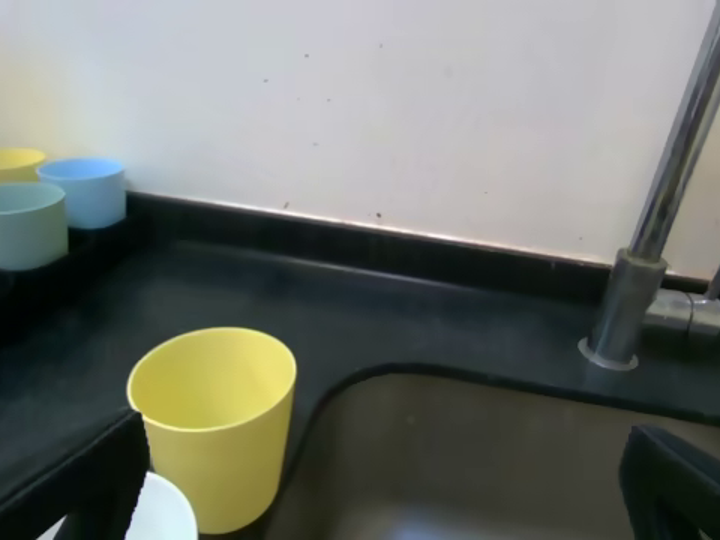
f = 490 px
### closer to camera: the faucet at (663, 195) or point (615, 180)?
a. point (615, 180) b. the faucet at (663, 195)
b

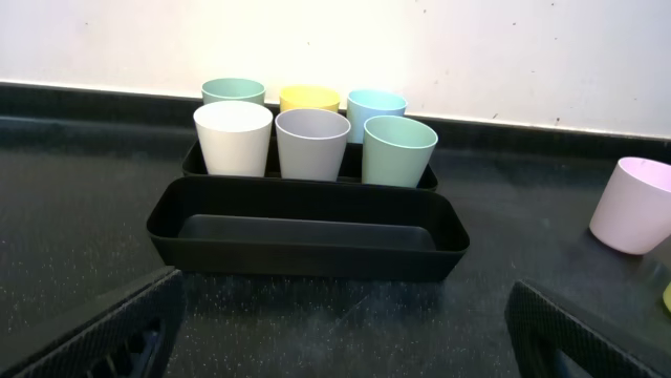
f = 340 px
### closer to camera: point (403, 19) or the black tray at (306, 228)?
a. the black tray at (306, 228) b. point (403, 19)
a

